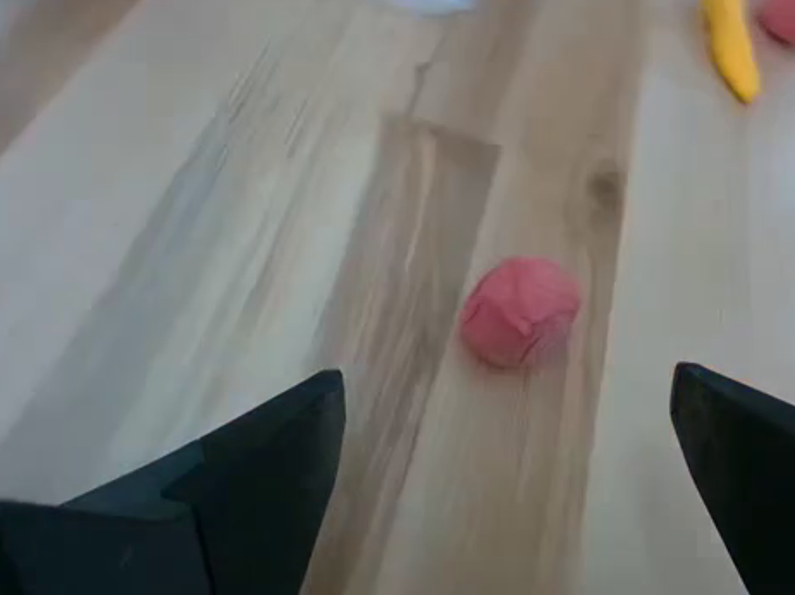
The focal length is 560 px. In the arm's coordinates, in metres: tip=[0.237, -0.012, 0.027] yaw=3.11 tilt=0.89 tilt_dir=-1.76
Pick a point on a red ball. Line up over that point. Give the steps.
Red ball: at (520, 312)
Going straight down, the gripper lands at: (469, 441)
Offset right in the image ≈ 0.008 m
Offset up in the image ≈ 0.025 m
Image right, in the arm's axes = (cos(yaw), sin(yaw)) = (cos(3.11), sin(3.11)) = (-1.000, 0.032)
Image up, in the arm's axes = (-sin(yaw), cos(yaw)) = (-0.032, -1.000)
Move = offset right · image right + offset up · image up = 0.008 · (-1.000, 0.032) + 0.025 · (-0.032, -1.000) = (-0.009, -0.025) m
Target = tip + move = (0.237, -0.012) + (-0.009, -0.025) = (0.228, -0.037) m
Distance to move = √((-0.009)² + (-0.025)²) = 0.027 m
Lined up before the move (within 0.02 m)? 0.027 ≥ 0.02, so no
